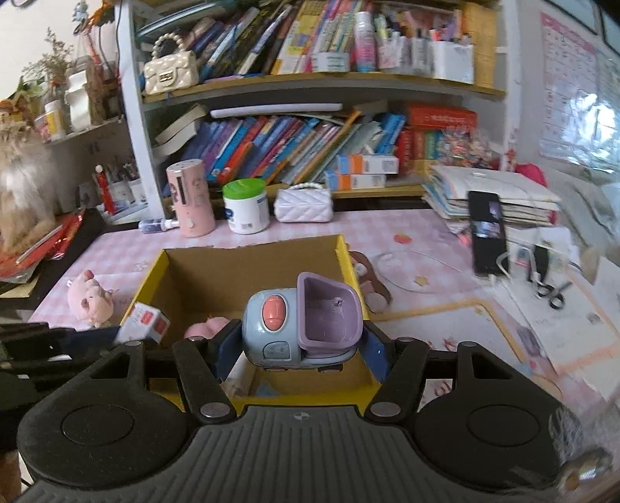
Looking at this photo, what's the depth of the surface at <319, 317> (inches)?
The surface at <319, 317> sits about 4.8 inches away.
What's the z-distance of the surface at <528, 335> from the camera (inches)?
I'd estimate 12.4 inches.
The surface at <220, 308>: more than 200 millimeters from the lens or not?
yes
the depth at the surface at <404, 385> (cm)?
It's roughly 6.6 centimeters from the lens.
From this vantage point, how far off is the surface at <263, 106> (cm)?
I'd estimate 60.0 centimeters.
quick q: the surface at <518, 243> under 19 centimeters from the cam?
no
